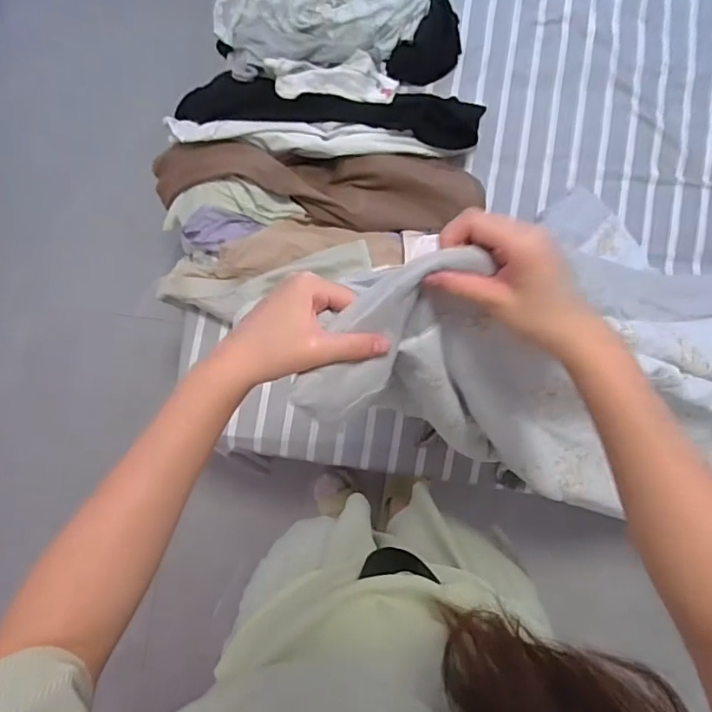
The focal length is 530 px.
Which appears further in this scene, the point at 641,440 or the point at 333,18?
the point at 333,18

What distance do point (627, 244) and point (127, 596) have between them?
82.7 cm

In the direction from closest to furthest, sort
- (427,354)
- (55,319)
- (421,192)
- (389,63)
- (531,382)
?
(427,354)
(531,382)
(421,192)
(389,63)
(55,319)

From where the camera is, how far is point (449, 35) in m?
0.92

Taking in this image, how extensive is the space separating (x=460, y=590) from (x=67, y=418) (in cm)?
157.2

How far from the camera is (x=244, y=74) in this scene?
0.87m

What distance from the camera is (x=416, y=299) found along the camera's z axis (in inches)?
14.35

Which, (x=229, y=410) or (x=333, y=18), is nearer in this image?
(x=229, y=410)

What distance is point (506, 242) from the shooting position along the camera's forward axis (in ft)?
1.09

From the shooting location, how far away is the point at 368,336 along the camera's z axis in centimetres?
35.0

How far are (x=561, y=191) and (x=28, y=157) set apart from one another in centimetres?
157.5

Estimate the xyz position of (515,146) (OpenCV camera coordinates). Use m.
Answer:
(0.276, -0.363, 0.924)

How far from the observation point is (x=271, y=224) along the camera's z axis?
87.3 cm

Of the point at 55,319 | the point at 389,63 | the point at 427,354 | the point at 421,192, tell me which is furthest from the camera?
the point at 55,319

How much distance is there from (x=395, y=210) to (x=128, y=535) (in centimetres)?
63.0

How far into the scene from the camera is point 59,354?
158.7 cm

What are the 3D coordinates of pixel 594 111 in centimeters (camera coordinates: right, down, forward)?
(41.3, -42.5, 92.7)

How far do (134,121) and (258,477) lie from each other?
4.584 ft

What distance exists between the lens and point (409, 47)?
2.984 feet

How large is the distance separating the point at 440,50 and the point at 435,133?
20.3 cm

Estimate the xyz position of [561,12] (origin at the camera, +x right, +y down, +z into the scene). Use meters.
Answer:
(0.360, -0.603, 0.933)

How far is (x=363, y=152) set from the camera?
2.742ft

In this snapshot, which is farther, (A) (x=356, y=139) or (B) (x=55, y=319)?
(B) (x=55, y=319)
